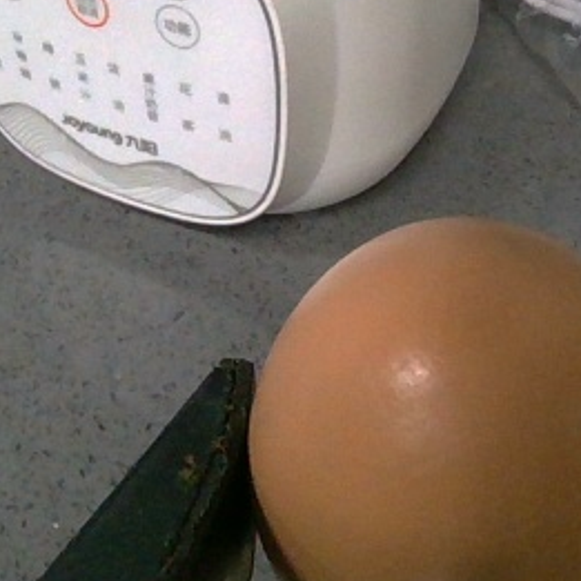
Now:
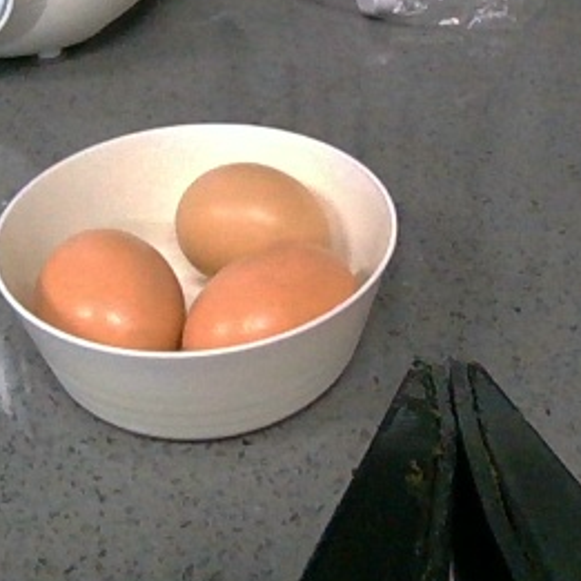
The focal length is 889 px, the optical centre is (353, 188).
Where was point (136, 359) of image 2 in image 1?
out of view
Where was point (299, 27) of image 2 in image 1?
out of view
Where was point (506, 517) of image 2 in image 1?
on the gripper
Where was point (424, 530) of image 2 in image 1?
on the gripper
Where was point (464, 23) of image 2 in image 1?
out of view
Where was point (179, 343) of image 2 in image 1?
out of view
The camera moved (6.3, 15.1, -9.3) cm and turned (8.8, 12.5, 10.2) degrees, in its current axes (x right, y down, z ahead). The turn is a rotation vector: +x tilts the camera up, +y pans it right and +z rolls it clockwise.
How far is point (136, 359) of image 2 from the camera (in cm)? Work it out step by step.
In image 1: out of view, so can't triangulate
Depth by eye ≈ 21.6 cm
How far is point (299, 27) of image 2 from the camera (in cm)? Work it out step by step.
In image 1: out of view, so can't triangulate
Depth by eye ≈ 52.1 cm
